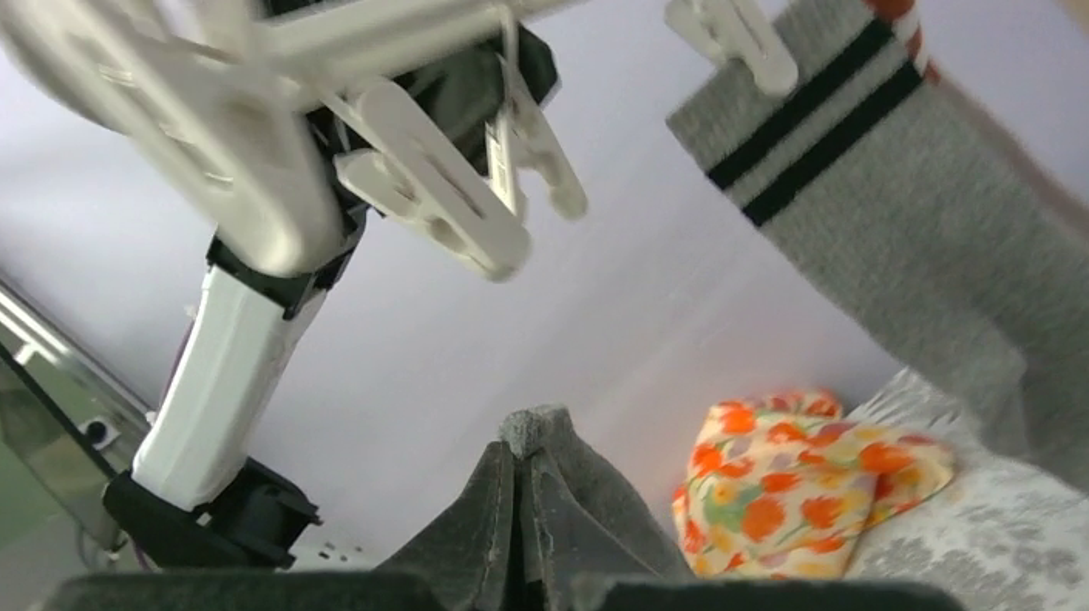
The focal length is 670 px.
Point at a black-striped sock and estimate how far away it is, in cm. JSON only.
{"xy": [867, 199], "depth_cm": 23.1}
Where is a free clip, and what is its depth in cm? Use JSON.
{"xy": [434, 185], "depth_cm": 14.9}
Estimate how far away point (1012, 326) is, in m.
0.240
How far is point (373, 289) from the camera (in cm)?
75.3
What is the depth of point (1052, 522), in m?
0.426
